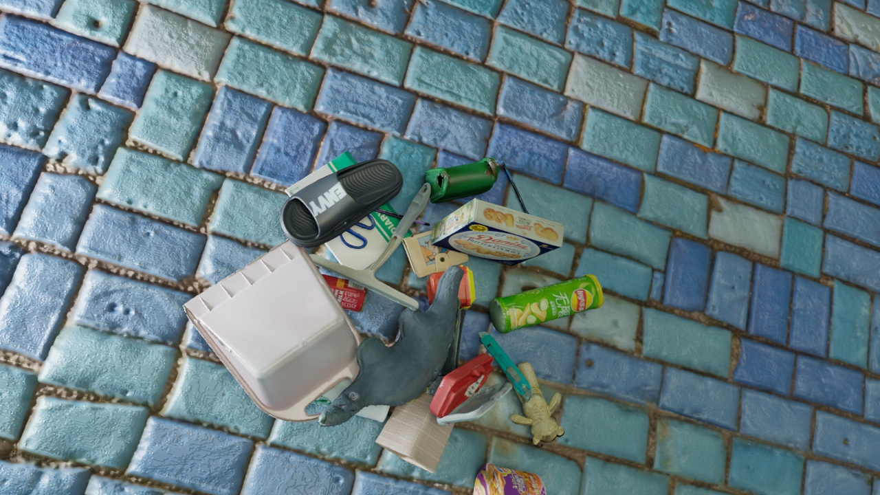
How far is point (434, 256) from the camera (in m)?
1.205
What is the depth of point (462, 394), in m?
1.039
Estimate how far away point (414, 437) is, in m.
1.049
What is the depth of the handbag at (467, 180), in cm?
121.3
